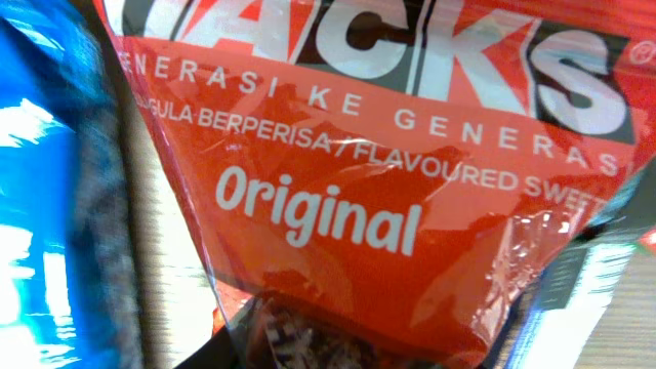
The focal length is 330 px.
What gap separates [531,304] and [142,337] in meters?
0.154

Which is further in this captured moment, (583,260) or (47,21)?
(583,260)

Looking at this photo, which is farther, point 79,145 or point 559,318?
point 559,318

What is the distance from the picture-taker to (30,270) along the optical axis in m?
0.080

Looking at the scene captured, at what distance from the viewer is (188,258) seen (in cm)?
12.4

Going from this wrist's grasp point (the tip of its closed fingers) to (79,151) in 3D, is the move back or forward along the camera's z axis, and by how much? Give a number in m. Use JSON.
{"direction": "back", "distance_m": 0.018}

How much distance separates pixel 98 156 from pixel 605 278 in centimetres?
16.1

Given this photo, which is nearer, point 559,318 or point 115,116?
point 115,116

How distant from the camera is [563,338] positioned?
124 mm

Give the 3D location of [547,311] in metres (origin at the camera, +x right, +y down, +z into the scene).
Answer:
(0.077, 0.045, 0.117)

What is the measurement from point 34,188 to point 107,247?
27 mm

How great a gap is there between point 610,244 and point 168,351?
0.173 metres

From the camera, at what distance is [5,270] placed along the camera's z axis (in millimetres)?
78

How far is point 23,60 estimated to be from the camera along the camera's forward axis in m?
0.066

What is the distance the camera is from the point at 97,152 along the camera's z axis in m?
0.084

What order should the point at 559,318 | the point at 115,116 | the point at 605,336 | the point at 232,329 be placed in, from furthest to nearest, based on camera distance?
the point at 605,336 > the point at 559,318 > the point at 115,116 > the point at 232,329

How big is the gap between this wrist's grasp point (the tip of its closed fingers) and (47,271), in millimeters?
72

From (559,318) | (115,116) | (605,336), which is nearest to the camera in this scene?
(115,116)

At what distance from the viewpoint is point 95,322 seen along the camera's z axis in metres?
0.095

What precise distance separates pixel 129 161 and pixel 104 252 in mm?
30

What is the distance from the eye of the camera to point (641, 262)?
13.6 centimetres

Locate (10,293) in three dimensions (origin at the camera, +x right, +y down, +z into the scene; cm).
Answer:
(-7.8, 2.6, 8.0)

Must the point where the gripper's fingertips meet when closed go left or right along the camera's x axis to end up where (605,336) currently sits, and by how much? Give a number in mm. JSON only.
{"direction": "right", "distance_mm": 129}

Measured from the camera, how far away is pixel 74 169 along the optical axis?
7.8cm

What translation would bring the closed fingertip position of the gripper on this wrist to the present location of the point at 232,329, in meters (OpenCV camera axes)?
(-0.019, -0.005, -0.029)

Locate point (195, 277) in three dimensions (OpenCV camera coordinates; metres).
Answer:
(-0.052, 0.036, 0.128)
